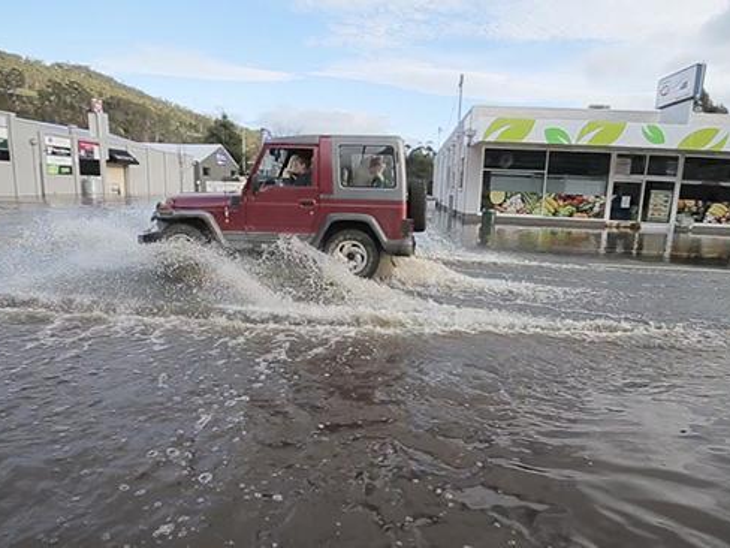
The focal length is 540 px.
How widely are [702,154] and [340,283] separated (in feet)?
78.2

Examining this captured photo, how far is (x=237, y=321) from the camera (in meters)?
6.22

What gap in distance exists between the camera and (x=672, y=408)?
14.3 ft

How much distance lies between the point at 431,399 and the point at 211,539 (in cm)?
217

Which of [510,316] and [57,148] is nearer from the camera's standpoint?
[510,316]

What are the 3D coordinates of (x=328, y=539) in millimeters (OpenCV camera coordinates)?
(-178, 1292, 2621)

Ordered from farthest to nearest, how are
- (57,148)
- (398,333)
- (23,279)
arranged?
(57,148), (23,279), (398,333)

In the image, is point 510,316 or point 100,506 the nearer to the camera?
point 100,506

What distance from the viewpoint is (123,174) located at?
4078cm

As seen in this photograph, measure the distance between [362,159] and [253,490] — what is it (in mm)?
6688

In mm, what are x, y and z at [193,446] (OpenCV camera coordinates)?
(-1092, 1102, 3450)

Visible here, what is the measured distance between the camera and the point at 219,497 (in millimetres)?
2926

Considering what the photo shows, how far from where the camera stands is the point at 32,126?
28.8m

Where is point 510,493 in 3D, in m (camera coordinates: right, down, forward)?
(0.84, 1.26, 3.07)

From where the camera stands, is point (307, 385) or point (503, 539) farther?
point (307, 385)

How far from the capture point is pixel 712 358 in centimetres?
571

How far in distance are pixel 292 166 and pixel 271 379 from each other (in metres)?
5.09

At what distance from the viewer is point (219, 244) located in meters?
8.78

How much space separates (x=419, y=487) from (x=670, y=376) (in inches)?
130

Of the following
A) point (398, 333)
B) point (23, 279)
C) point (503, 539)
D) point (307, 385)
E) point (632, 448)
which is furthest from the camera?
point (23, 279)

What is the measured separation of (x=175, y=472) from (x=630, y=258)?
45.6 ft

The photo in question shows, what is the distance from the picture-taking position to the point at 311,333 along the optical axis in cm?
588

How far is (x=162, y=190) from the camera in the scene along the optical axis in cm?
4847
